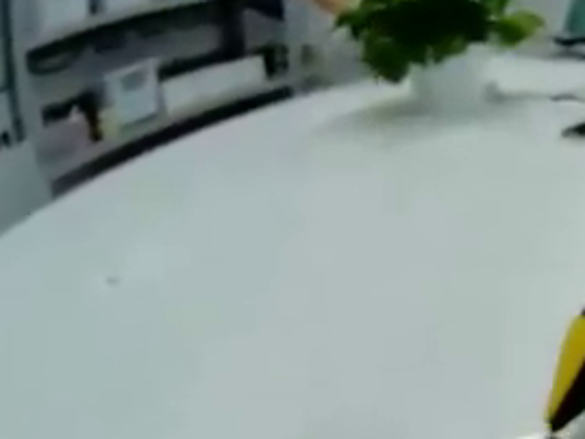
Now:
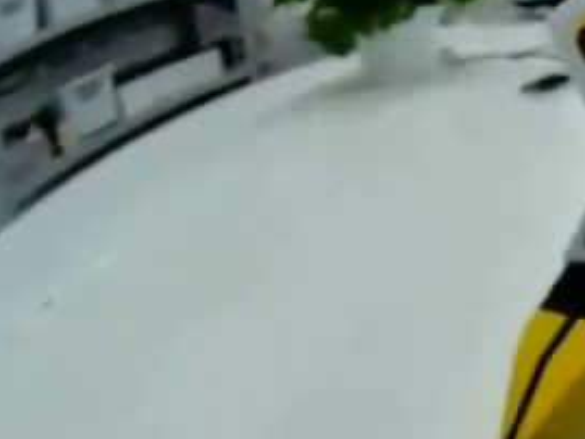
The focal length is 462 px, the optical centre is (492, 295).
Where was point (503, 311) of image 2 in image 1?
[544, 322]
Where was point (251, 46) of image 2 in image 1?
[294, 57]
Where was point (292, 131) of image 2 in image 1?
[347, 148]
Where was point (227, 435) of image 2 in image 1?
[308, 401]
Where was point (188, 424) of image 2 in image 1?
[269, 391]
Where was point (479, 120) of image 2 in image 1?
[523, 157]
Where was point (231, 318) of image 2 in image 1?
[306, 308]
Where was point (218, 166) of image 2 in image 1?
[277, 173]
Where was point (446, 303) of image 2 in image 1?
[498, 312]
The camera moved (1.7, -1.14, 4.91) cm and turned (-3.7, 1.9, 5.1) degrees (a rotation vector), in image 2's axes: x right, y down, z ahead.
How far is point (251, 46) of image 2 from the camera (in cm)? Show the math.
Match in image 1: (294, 57)
Lens distortion: too large to triangulate
Estimated depth ~ 188.7 cm
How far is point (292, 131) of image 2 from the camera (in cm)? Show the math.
Match in image 1: (347, 148)
Lens distortion: too large to triangulate
Estimated depth ~ 53.1 cm
